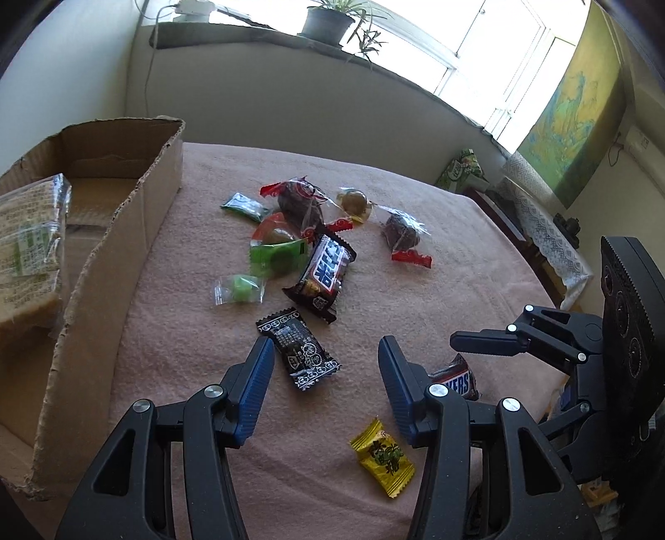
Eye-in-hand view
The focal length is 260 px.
Question: What's the camera's distance to point (x=137, y=365), in mm?
Answer: 100 millimetres.

Question: I'd like to know the distance between point (x=139, y=246) and point (x=474, y=135). Measure in mm.
Answer: 1154 millimetres.

Question: Locate the cardboard box and estimate the distance from the camera (mm).
Answer: (x=124, y=258), 98 millimetres

Question: Find the distance between the black candy packet at (x=299, y=352) and the camera. Measure in mm.
Answer: 134 millimetres.

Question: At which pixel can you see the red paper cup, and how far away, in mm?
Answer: I don't see any red paper cup in this image.

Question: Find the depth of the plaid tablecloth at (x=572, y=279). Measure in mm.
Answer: This photo doesn't show any plaid tablecloth.

